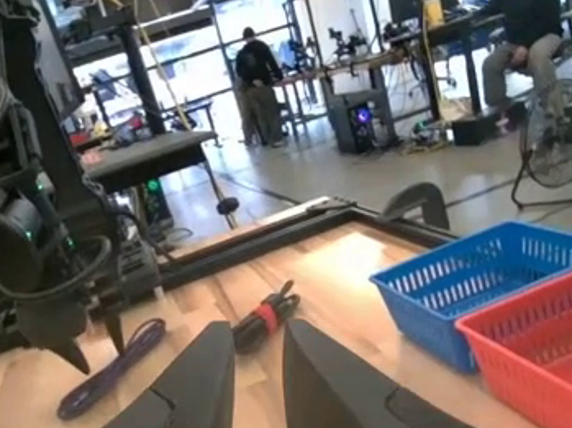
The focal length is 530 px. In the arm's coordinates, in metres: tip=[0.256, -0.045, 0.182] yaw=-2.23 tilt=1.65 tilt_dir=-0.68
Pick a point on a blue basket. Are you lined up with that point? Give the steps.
Blue basket: pixel (487, 264)
Spot straight below the gripper: below the image
Offset right in the image: about 0.206 m
Offset up in the image: about 0.362 m
Image right, in the arm's axes = (cos(yaw), sin(yaw)) = (cos(-2.23), sin(-2.23)) = (-0.612, -0.790)
Image up, in the arm's axes = (-sin(yaw), cos(yaw)) = (0.790, -0.612)
Move = offset right * image right + offset up * image up = 0.206 * (-0.612, -0.790) + 0.362 * (0.790, -0.612) = (0.160, -0.384) m
Target = tip + move = (0.256, -0.045) + (0.160, -0.384) = (0.416, -0.429) m
Distance to move = sqrt(0.160^2 + (-0.384)^2) = 0.416 m
Lined up (within 0.02 m)? 0.416 >= 0.02, so no
